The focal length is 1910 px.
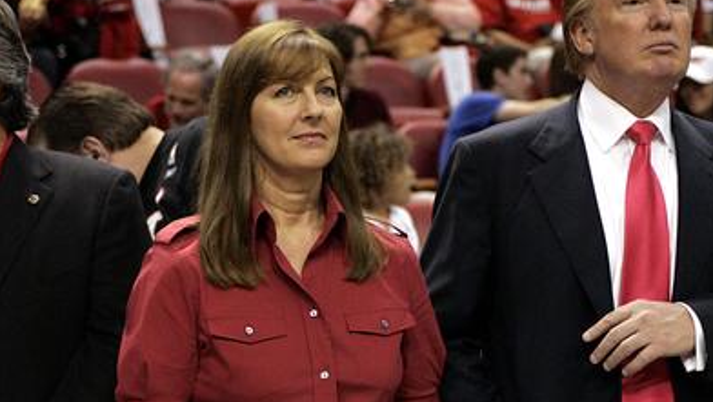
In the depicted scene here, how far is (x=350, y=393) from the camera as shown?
2.90 m

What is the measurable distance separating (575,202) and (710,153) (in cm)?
26

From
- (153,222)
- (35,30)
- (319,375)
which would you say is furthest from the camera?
(35,30)

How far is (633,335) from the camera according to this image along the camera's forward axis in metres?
2.91

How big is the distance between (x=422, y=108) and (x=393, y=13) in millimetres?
751

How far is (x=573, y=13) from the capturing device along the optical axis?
3.20 m

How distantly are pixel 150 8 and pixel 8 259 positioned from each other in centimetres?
567

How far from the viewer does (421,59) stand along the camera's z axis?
9375 mm

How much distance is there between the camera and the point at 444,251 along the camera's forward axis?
3101mm

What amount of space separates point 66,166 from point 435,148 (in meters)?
4.68

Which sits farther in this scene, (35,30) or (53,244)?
(35,30)

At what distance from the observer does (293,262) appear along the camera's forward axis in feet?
9.67

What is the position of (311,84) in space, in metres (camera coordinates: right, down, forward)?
(-0.07, -0.18, 2.95)

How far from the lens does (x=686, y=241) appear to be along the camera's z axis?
3.07 metres

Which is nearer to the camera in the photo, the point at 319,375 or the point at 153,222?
the point at 319,375

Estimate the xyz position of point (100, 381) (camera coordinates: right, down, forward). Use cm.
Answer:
(-41, 29, 305)

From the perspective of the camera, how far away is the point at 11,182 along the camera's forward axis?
10.2ft

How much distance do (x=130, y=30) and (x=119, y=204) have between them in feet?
19.3

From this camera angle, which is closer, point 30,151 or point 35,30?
point 30,151

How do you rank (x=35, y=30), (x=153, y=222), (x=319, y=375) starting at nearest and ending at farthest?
(x=319, y=375) → (x=153, y=222) → (x=35, y=30)

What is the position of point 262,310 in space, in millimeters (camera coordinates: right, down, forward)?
(-141, 164, 2874)

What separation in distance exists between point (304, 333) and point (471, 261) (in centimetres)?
34

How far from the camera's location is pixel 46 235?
10.1 ft
